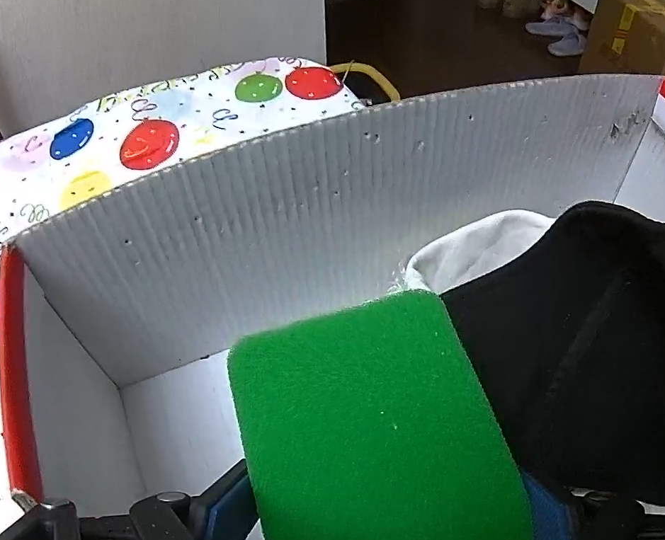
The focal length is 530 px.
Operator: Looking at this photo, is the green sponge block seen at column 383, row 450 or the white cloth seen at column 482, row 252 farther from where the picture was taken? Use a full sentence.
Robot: Looking at the green sponge block seen at column 383, row 450 and the white cloth seen at column 482, row 252, the one further back is the white cloth.
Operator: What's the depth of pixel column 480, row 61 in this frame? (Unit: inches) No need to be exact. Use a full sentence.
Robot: In camera coordinates, pixel column 480, row 61 has a depth of 67 in.
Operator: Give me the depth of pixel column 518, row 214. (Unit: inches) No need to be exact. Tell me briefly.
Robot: The depth of pixel column 518, row 214 is 9 in.
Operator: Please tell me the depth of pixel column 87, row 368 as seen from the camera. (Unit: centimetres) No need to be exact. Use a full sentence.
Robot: The camera sees pixel column 87, row 368 at a depth of 19 cm.
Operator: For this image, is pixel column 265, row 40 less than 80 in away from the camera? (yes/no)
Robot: Yes
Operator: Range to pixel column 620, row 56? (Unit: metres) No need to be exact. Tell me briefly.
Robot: Pixel column 620, row 56 is at a depth of 1.31 m.
